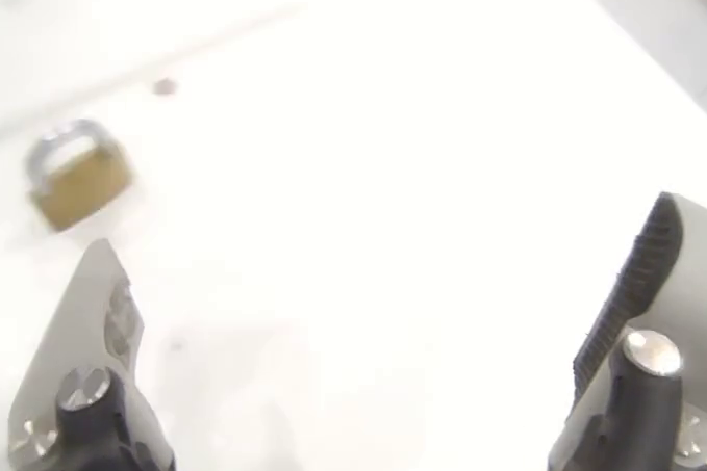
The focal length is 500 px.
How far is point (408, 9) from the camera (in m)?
0.364
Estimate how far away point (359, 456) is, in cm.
23.8
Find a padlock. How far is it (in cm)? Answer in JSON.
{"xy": [78, 175], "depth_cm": 22.1}
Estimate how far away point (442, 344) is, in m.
0.272
